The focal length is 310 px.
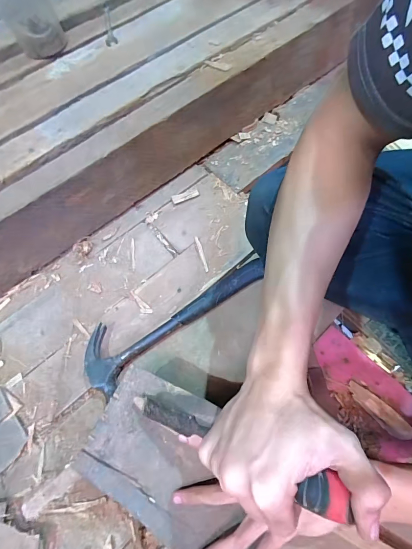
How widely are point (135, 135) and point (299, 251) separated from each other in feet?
1.30

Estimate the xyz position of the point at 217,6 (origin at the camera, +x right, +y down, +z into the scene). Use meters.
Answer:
(0.029, -0.593, 0.674)

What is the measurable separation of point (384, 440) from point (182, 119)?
24.00 inches

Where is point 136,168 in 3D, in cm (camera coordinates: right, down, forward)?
(-12.4, -19.3, 57.2)

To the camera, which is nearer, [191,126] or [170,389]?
[170,389]

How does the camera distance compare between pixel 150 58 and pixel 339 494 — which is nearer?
pixel 339 494

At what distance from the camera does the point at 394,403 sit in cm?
42.1

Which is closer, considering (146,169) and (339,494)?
(339,494)

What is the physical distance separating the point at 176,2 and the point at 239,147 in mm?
377

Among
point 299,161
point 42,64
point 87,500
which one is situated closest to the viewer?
point 299,161

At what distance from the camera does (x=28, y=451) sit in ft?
1.50

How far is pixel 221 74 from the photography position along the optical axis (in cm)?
57.4

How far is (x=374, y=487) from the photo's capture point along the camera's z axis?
169 millimetres

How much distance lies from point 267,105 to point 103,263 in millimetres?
496

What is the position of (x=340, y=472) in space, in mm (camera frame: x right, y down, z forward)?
(84, 123, 185)

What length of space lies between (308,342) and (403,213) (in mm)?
205

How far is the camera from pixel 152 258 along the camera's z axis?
57.1 cm

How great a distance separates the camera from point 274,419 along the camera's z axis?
0.21 m

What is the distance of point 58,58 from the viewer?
26.35 inches

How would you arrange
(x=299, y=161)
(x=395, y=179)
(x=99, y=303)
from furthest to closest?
(x=99, y=303), (x=395, y=179), (x=299, y=161)

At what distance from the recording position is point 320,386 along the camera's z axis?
43.5 cm

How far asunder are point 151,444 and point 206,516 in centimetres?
9.2

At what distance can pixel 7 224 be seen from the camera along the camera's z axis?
19.44 inches
